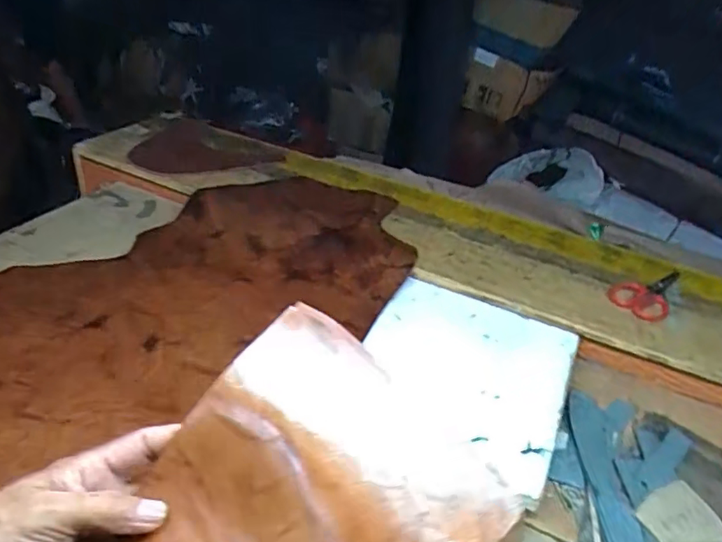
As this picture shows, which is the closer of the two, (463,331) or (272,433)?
(272,433)

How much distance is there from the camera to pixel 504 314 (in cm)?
85.2

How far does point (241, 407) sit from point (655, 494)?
55.7 centimetres

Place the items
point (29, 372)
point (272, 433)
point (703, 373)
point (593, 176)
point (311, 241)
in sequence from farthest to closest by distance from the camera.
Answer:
point (593, 176), point (311, 241), point (703, 373), point (29, 372), point (272, 433)

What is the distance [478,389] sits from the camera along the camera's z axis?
732mm

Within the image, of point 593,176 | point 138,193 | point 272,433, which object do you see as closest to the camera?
point 272,433

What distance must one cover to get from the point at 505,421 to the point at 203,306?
43.9 cm

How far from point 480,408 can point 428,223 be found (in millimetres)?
413

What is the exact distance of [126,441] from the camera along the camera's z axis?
0.323m

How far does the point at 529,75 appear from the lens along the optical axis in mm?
2312

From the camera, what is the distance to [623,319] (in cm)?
84.9

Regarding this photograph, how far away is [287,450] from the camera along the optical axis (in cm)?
29.9

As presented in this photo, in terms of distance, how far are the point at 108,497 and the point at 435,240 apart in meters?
0.749

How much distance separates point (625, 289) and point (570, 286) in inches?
3.54

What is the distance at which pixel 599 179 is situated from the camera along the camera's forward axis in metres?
2.345

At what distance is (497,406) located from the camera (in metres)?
0.716

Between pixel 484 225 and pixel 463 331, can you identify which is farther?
pixel 484 225

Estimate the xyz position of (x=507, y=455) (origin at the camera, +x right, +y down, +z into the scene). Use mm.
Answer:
(171, 214, 650)

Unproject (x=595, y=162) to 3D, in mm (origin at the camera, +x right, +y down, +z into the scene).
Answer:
(979, -455, 2338)

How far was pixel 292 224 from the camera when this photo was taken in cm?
97.1

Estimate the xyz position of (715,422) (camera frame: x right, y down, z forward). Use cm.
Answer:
(50.6, 21.6, 79.9)

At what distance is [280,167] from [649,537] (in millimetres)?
849

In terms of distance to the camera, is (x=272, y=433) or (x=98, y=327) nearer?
(x=272, y=433)
